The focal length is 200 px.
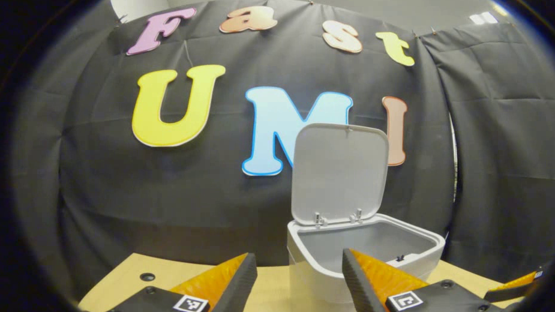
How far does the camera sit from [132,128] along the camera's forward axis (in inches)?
21.83

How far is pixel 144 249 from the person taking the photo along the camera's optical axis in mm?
540

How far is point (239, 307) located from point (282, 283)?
0.528 metres

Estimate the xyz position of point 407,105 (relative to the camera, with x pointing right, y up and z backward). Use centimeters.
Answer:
(64.1, 30.4, -77.9)

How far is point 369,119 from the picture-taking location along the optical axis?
0.725 m

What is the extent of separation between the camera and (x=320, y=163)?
35.4 centimetres

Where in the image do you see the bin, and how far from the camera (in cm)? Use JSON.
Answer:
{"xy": [332, 297], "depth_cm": 15.5}

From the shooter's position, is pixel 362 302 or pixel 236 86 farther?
pixel 236 86

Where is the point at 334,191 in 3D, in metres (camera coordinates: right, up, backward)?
(0.113, -0.078, -0.361)

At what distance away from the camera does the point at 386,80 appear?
2.515 feet

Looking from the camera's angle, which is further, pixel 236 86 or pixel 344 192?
pixel 236 86

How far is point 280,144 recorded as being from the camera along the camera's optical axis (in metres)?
0.639

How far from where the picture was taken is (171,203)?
571 mm

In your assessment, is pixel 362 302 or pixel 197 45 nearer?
pixel 362 302

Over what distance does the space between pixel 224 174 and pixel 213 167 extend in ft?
0.147

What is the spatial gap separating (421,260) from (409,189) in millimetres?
732

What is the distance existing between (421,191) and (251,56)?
3.400 ft

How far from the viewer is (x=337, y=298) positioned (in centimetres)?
15.2

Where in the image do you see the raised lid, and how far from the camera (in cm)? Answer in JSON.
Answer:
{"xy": [339, 173], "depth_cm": 36.3}
